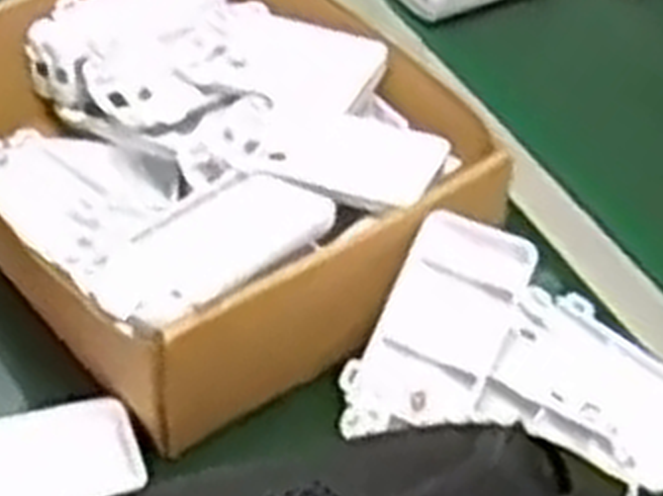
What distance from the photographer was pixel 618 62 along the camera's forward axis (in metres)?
0.817

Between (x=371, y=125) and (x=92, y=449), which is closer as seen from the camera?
(x=92, y=449)

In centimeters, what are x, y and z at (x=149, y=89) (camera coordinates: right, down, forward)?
(-8.2, -7.2, 65.8)

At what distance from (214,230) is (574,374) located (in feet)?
0.490

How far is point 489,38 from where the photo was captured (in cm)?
80.9

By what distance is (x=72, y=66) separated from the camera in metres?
0.662

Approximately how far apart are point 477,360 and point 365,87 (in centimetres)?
13.8

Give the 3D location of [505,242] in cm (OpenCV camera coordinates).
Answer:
(6.4, -0.2, 55.7)

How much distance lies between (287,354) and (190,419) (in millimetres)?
44

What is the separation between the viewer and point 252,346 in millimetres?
545

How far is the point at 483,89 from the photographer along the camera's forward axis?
2.609ft

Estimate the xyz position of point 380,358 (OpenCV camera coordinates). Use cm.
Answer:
(1.8, 4.2, 56.4)

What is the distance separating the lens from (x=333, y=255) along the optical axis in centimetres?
54.9

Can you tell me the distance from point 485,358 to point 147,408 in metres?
0.128

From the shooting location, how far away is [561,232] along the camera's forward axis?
63.4 cm

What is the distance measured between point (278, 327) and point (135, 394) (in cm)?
5.8

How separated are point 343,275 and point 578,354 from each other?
10.2cm

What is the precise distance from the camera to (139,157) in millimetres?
664

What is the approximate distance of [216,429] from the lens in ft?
1.847

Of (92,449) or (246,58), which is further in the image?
(246,58)
